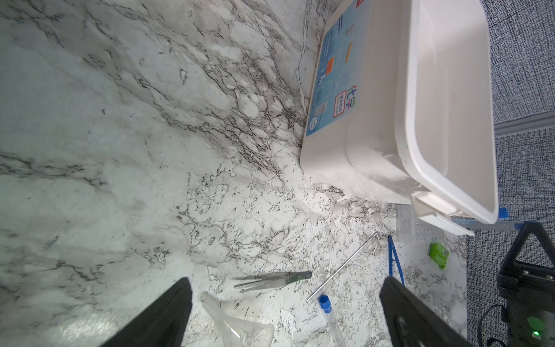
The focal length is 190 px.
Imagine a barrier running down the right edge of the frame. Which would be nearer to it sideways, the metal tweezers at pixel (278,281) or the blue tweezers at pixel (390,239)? the blue tweezers
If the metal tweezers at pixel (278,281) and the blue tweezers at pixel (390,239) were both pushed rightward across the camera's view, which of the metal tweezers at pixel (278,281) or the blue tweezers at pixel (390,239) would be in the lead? the blue tweezers
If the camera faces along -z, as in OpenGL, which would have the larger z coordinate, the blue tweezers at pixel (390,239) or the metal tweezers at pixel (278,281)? the metal tweezers
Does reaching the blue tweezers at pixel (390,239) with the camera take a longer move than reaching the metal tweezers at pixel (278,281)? yes
